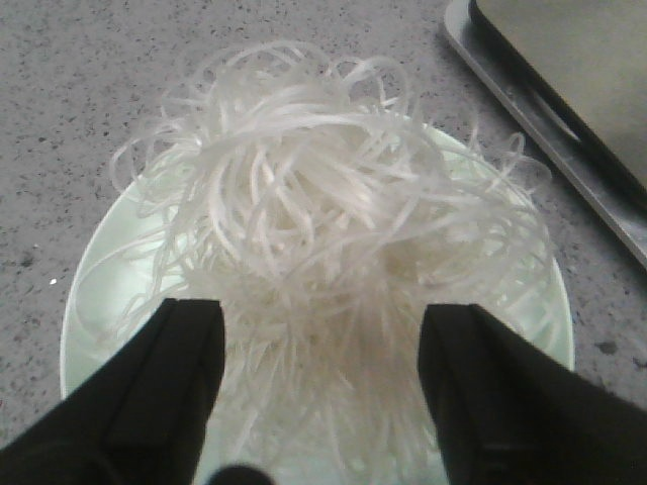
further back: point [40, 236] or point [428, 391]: Point [40, 236].
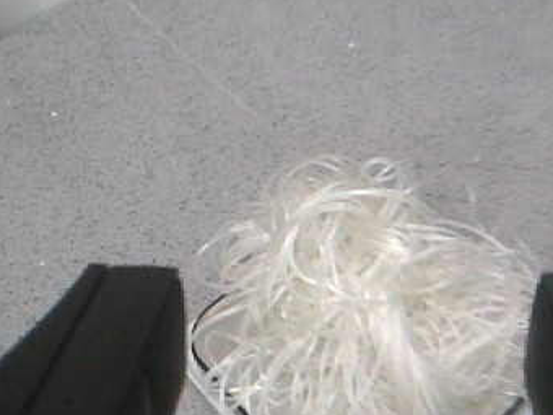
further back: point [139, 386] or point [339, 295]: Point [339, 295].
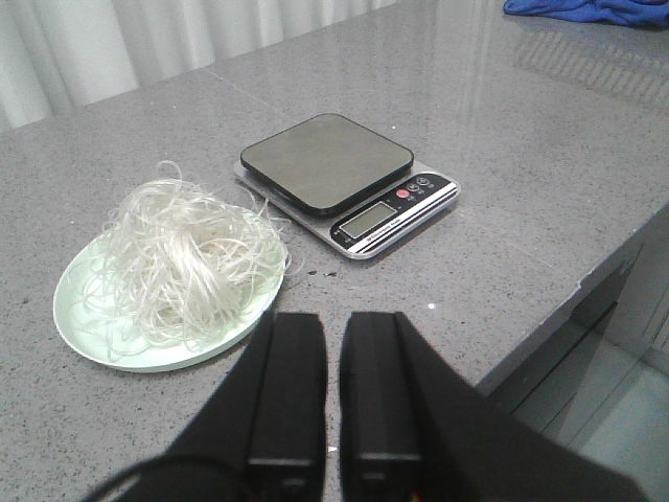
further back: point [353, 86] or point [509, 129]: Point [353, 86].
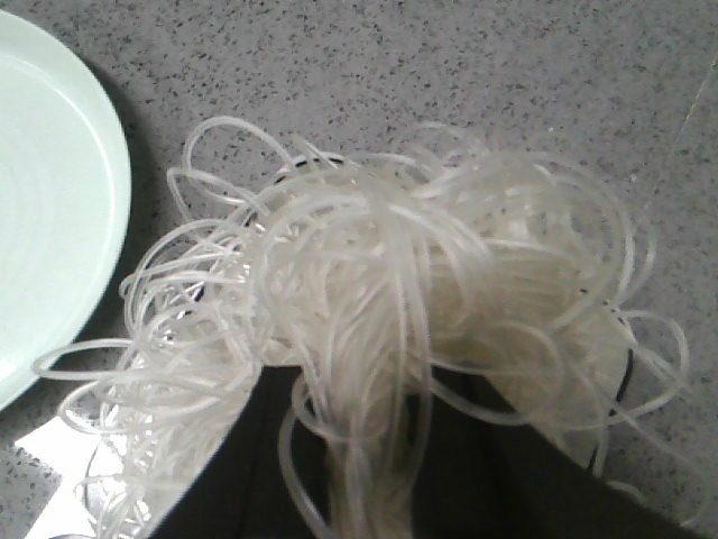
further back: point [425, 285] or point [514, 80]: Point [514, 80].
